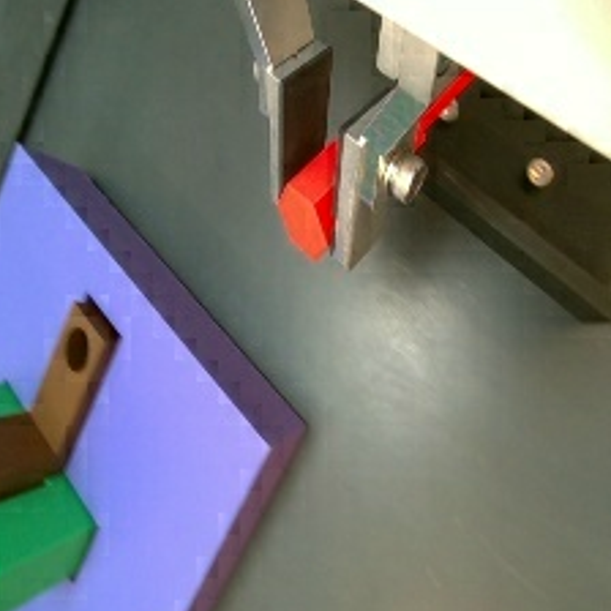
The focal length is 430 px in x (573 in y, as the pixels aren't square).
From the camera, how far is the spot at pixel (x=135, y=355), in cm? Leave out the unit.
23.4

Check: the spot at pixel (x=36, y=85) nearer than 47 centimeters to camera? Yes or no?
Yes.

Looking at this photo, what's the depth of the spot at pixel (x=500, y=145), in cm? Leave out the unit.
21.3

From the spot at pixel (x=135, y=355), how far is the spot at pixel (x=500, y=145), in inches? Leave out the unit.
8.2

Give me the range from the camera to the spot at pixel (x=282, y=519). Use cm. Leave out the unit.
25.7

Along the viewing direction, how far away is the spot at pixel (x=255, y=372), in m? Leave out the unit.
0.256

